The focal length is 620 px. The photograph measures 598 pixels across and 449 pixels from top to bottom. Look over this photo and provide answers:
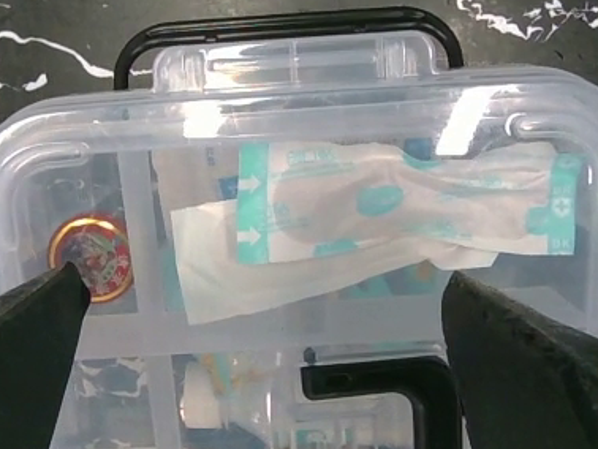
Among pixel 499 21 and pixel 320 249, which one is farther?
pixel 499 21

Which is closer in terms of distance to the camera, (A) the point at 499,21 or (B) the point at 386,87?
(B) the point at 386,87

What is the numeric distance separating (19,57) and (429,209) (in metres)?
0.197

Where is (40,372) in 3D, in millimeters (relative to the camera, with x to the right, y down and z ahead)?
(-52, 30, 122)

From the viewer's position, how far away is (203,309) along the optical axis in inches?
6.48

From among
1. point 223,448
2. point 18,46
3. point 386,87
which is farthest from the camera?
point 18,46

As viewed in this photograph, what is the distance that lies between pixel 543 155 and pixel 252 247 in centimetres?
7.6

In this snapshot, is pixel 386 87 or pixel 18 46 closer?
pixel 386 87

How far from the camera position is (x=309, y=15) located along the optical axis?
254 millimetres

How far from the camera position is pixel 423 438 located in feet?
0.533

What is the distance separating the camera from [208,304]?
0.540 feet

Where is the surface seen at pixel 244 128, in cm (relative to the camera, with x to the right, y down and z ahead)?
(-1.4, -2.4, 15.3)

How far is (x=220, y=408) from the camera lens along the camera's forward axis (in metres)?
0.167

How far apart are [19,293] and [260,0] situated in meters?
0.182

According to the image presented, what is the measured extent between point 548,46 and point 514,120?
142 millimetres

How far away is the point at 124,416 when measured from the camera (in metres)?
0.171

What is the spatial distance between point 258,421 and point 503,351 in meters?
0.077

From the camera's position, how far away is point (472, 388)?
12.9 cm

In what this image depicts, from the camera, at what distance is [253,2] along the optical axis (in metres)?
0.261

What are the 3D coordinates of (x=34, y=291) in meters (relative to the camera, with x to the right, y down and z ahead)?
(-0.053, 0.013, 0.122)

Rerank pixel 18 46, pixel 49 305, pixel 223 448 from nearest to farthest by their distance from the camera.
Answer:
pixel 49 305 → pixel 223 448 → pixel 18 46

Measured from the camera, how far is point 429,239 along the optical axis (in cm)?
16.4
